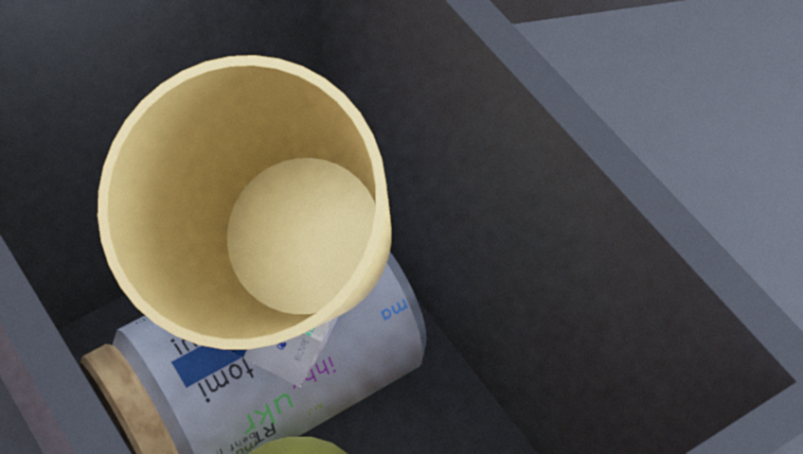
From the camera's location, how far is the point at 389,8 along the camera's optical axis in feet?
1.787

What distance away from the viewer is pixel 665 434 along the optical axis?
1.664 feet

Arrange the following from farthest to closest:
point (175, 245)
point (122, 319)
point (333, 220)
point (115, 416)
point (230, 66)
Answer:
1. point (122, 319)
2. point (115, 416)
3. point (333, 220)
4. point (175, 245)
5. point (230, 66)

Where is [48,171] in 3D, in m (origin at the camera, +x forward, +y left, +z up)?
(0.585, 0.147, 0.023)

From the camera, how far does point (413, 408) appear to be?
64.8 centimetres

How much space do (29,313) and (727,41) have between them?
48.2 centimetres

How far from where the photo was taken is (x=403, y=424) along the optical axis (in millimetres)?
643

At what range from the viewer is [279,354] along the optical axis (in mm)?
522

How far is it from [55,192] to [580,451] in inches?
9.75

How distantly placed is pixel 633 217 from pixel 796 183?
12.03 inches

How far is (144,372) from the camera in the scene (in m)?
0.567

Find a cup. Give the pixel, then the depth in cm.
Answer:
[244,203], 51.5 cm

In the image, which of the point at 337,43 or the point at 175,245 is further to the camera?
the point at 337,43

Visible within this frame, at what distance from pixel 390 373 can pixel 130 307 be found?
0.479ft

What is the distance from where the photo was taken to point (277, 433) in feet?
1.930

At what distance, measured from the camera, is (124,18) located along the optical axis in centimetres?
54.6

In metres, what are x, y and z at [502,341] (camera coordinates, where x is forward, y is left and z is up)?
(0.608, -0.044, -0.050)

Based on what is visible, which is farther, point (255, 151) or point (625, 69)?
point (625, 69)
